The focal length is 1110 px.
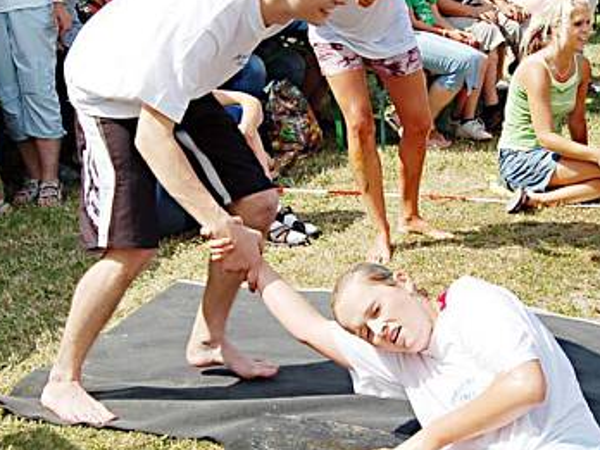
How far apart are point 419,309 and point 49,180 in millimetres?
4081

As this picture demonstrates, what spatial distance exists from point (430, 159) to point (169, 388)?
3.46 meters

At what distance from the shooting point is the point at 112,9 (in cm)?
315

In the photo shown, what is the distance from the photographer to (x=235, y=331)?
13.1ft

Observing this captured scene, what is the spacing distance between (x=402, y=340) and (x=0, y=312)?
2.40m

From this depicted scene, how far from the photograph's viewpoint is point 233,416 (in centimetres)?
330

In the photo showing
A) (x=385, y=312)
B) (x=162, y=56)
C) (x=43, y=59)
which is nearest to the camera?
(x=385, y=312)

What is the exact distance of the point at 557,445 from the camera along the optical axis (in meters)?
2.25

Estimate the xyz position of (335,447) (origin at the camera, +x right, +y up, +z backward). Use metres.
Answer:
(0.09, -0.59, -2.94)

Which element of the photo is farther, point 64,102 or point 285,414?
point 64,102

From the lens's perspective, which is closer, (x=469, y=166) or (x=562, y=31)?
(x=562, y=31)

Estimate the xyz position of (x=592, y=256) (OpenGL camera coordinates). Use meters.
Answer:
(1.26, -0.13, -4.81)

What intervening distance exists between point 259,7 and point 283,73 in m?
4.13

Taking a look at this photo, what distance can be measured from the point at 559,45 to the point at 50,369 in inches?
116

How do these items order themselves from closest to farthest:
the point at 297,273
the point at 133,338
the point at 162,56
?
the point at 162,56, the point at 133,338, the point at 297,273

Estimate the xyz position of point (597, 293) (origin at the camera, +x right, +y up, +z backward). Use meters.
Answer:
(1.17, -0.27, -4.38)

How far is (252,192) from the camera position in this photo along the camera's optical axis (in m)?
3.38

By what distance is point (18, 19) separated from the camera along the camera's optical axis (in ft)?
19.8

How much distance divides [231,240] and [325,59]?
1.97 m

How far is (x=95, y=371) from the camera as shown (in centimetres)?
365

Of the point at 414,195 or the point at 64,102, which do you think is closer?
the point at 414,195

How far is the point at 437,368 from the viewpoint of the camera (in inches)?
97.2

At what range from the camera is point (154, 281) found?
4.66 metres
